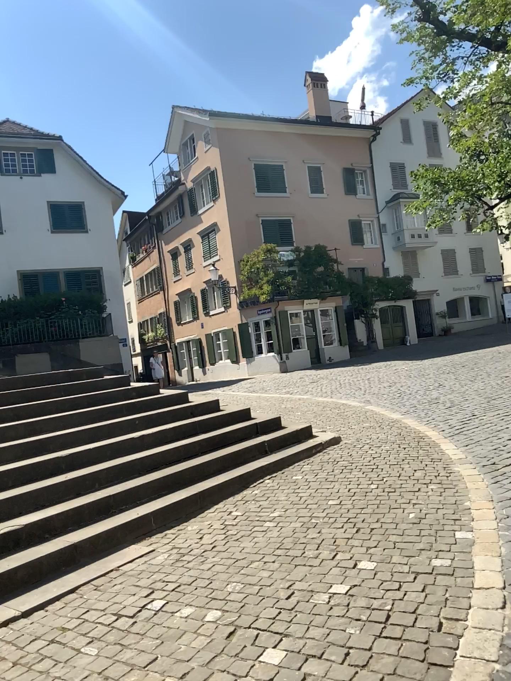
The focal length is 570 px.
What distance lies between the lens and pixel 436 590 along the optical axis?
2848mm

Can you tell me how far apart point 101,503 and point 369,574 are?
2.36 metres

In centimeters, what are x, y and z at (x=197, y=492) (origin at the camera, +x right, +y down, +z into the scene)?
(-52, 134, 496)

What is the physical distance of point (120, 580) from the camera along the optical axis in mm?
3453

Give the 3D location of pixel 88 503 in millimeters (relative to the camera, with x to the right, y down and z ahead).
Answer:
(-1336, 1302, 4496)

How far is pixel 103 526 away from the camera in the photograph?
4.26m

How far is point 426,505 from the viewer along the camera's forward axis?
4137 millimetres

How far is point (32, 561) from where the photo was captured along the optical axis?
3689mm

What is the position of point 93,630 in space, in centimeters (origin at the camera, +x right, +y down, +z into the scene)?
(-83, 148, 287)

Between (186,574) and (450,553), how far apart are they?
1.55 metres

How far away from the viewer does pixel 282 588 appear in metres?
3.07

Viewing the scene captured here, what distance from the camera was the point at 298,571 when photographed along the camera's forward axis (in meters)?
3.26

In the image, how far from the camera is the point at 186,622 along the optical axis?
2.82 metres

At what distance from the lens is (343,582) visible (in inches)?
120
